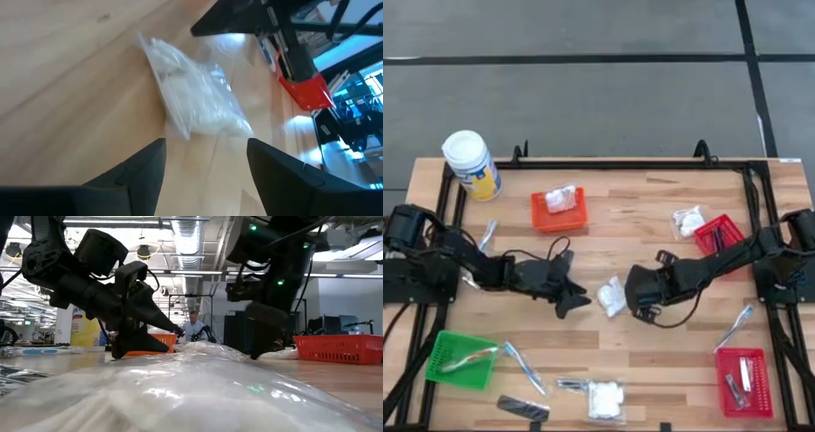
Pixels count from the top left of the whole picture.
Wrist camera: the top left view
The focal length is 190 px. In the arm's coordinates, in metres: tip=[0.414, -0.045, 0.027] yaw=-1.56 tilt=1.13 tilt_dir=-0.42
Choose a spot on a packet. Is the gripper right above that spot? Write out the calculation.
Packet: at (191, 98)
Going straight down, the gripper lands at: (166, 163)
Gap right in the image ≈ 0.005 m
Gap up in the image ≈ 0.048 m
Image right, in the arm's axes = (cos(yaw), sin(yaw)) = (cos(-1.56), sin(-1.56)) = (0.011, -1.000)
Image up, in the arm's axes = (-sin(yaw), cos(yaw)) = (1.000, 0.011)
Move = gap right × image right + gap up × image up = 0.005 × (0.011, -1.000) + 0.048 × (1.000, 0.011) = (0.048, -0.004) m
Goal = tip + move = (0.414, -0.045) + (0.048, -0.004) = (0.462, -0.049) m
Length of the move = √(0.048² + (-0.004)²) = 0.048 m
Lined up (within 0.02 m)? 0.048 ≥ 0.02, so no
